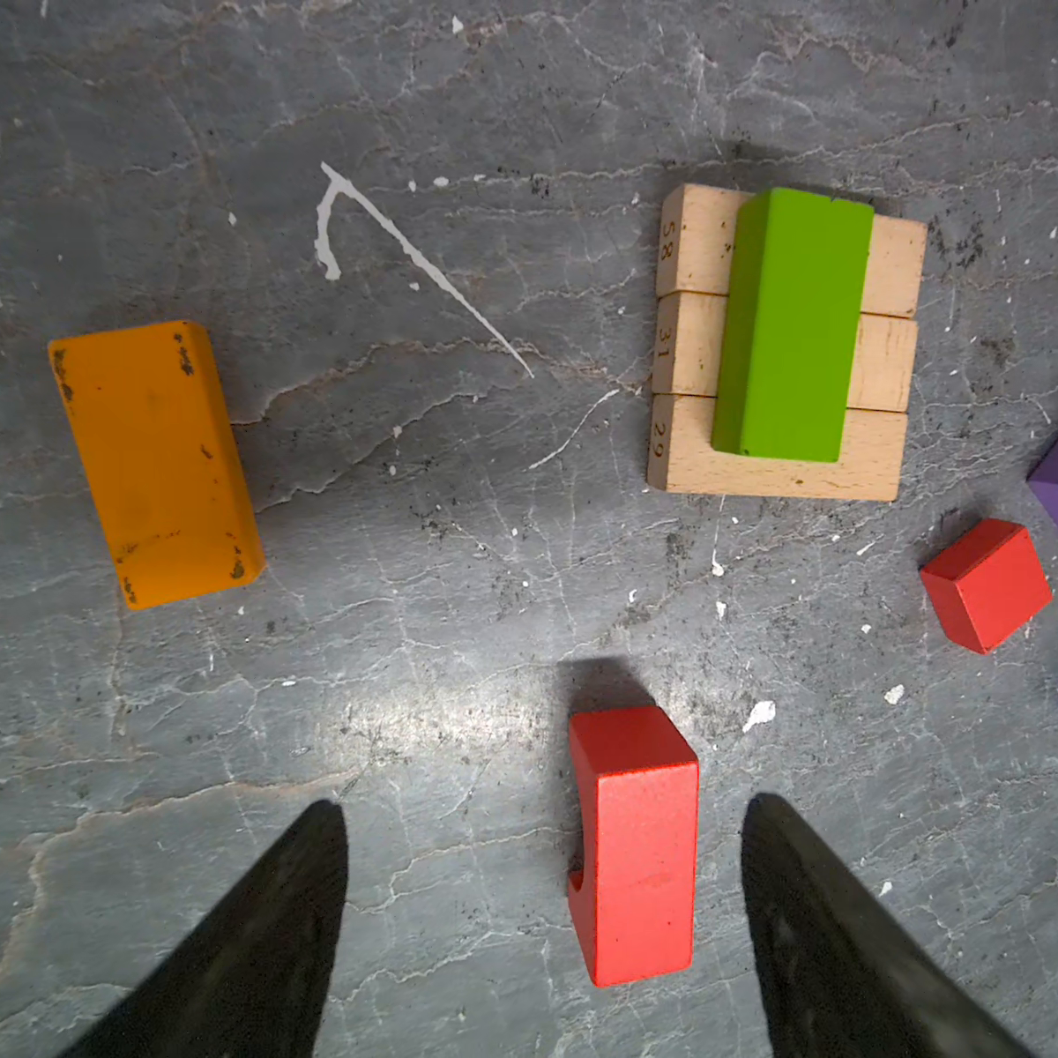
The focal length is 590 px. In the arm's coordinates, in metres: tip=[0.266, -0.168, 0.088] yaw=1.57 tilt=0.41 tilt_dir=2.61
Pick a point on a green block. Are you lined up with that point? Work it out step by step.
Green block: pixel (803, 236)
Where the gripper would land: (481, 657)
Error right in the picture ≈ 0.075 m
Error up in the picture ≈ 0.103 m
Picture right, in the arm's axes = (cos(yaw), sin(yaw)) = (cos(1.57), sin(1.57)) = (0.001, 1.000)
Picture up, in the arm's axes = (-sin(yaw), cos(yaw)) = (-1.000, 0.001)
Move = error right * picture right + error up * picture up = 0.075 * (0.001, 1.000) + 0.103 * (-1.000, 0.001) = (-0.103, 0.075) m
New position = tip + move = (0.266, -0.168) + (-0.103, 0.075) = (0.163, -0.093) m
Length of the move = sqrt((-0.103)^2 + 0.075^2) = 0.127 m
Lined up (within 0.02 m)? 0.127 >= 0.02, so no
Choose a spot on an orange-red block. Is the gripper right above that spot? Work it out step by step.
Orange-red block: pixel (632, 758)
Where the gripper would land: (481, 657)
Error right in the picture ≈ 0.038 m
Error up in the picture ≈ -0.022 m
Picture right, in the arm's axes = (cos(yaw), sin(yaw)) = (cos(1.57), sin(1.57)) = (0.001, 1.000)
Picture up, in the arm's axes = (-sin(yaw), cos(yaw)) = (-1.000, 0.001)
Move = error right * picture right + error up * picture up = 0.038 * (0.001, 1.000) + (-0.022) * (-1.000, 0.001) = (0.022, 0.038) m
New position = tip + move = (0.266, -0.168) + (0.022, 0.038) = (0.288, -0.130) m
Length of the move = sqrt(0.022^2 + 0.038^2) = 0.044 m
Lined up (within 0.02 m)? 0.044 >= 0.02, so no
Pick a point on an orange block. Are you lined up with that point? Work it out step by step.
Orange block: pixel (138, 380)
Where the gripper would land: (481, 657)
Error right in the picture ≈ -0.077 m
Error up in the picture ≈ 0.072 m
Picture right, in the arm's axes = (cos(yaw), sin(yaw)) = (cos(1.57), sin(1.57)) = (0.001, 1.000)
Picture up, in the arm's axes = (-sin(yaw), cos(yaw)) = (-1.000, 0.001)
Move = error right * picture right + error up * picture up = -0.077 * (0.001, 1.000) + 0.072 * (-1.000, 0.001) = (-0.072, -0.077) m
New position = tip + move = (0.266, -0.168) + (-0.072, -0.077) = (0.194, -0.245) m
Length of the move = sqrt((-0.072)^2 + (-0.077)^2) = 0.105 m
Lined up (within 0.02 m)? 0.105 >= 0.02, so no
